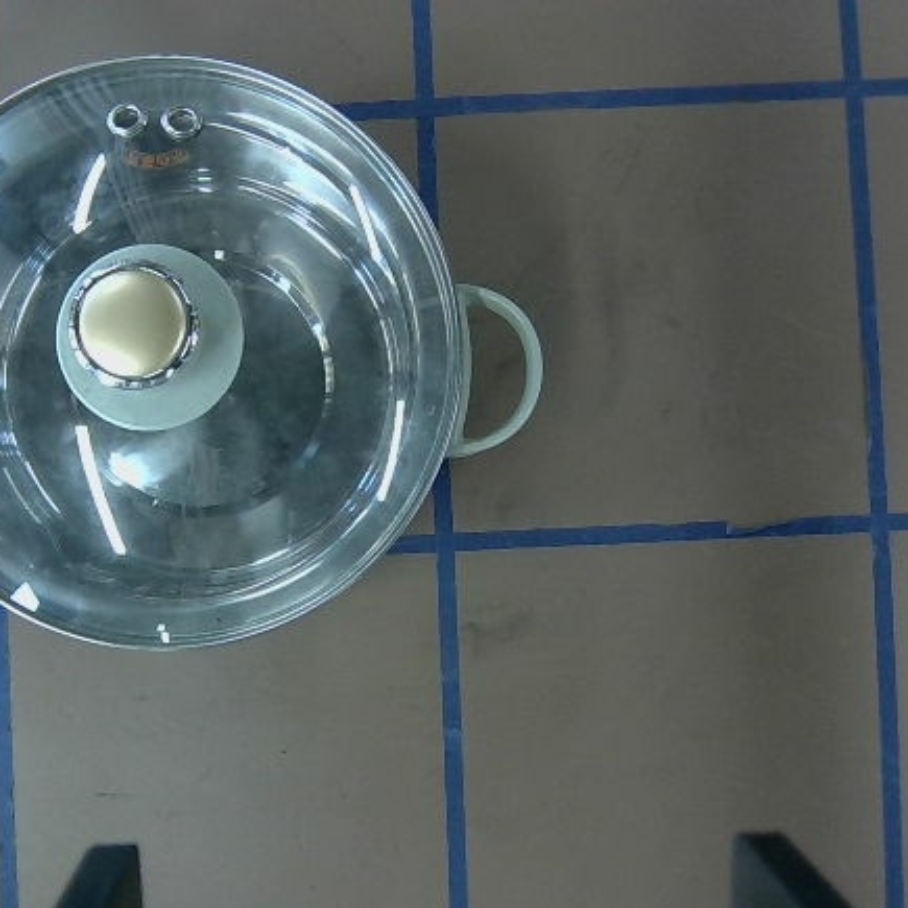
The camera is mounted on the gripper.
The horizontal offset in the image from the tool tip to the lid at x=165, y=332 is eight centimetres to the left.
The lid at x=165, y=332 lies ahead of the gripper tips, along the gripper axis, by eighteen centimetres.
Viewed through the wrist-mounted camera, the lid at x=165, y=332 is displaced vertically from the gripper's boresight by ten centimetres up.
